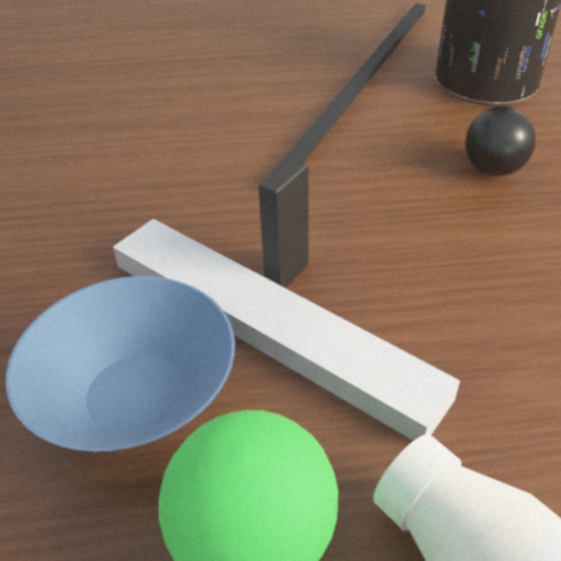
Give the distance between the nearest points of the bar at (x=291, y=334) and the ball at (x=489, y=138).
about 5.7 inches
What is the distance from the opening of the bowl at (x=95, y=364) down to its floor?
about 1.0 inches
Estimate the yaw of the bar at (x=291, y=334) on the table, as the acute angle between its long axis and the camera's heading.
about 50 deg
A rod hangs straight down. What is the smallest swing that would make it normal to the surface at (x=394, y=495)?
about 60 deg
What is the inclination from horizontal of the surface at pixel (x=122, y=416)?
about 0 deg
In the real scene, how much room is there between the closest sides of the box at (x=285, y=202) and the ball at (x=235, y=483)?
about 3.6 inches
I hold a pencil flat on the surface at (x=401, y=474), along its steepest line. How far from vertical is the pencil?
about 57 deg
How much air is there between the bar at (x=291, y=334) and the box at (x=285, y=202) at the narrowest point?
about 0.2 inches
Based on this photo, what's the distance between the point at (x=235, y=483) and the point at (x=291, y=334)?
about 4.0 inches
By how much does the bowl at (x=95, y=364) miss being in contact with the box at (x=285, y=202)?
about 1.6 inches
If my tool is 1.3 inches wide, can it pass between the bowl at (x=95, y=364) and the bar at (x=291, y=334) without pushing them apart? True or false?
false
